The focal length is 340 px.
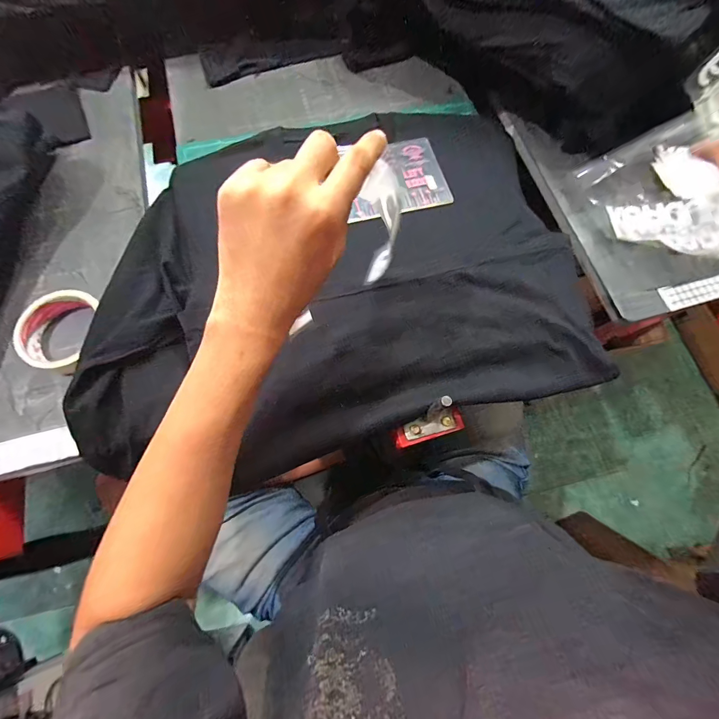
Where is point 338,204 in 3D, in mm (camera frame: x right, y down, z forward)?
(-13, -97, 213)

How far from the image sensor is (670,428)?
1.28 m

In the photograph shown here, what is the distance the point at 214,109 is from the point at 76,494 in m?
0.60

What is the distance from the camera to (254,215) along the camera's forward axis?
0.21 meters

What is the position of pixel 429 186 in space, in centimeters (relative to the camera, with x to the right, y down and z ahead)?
(9.6, -23.8, 46.7)

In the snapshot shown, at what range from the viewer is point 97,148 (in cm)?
47.1

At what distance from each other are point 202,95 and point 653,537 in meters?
1.72

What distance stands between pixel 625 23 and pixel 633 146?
142 millimetres

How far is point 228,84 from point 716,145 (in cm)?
64.5

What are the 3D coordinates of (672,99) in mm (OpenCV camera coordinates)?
(399, -331, 432)

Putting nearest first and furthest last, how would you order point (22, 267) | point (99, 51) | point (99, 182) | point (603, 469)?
point (22, 267) < point (99, 182) < point (99, 51) < point (603, 469)

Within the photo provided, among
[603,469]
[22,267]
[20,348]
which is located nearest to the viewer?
[20,348]

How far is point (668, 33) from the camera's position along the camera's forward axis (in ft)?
1.26

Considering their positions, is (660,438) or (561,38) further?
(660,438)

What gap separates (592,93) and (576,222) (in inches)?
6.33

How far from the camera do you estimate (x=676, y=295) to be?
437 mm

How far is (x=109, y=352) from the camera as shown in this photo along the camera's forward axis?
1.164 feet

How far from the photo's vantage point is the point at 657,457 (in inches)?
49.40

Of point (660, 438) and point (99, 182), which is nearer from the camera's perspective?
point (99, 182)

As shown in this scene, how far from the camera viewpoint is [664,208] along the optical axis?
463 mm

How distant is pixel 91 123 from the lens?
496 mm

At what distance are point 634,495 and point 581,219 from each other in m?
1.22

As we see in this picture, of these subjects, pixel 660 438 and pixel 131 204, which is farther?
pixel 660 438
